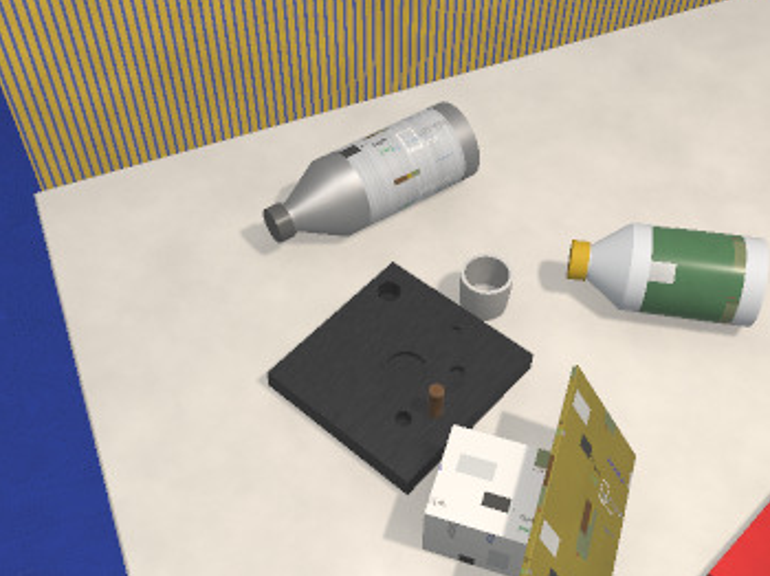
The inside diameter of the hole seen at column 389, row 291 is 0.019 metres.
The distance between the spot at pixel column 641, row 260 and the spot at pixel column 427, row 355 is 0.167 metres.
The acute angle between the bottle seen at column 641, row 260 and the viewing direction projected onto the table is 80 deg.
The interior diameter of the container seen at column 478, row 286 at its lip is 0.034 metres.
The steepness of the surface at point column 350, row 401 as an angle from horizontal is 0 deg.
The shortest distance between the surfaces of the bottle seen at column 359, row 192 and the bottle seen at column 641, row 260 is 0.110 metres.
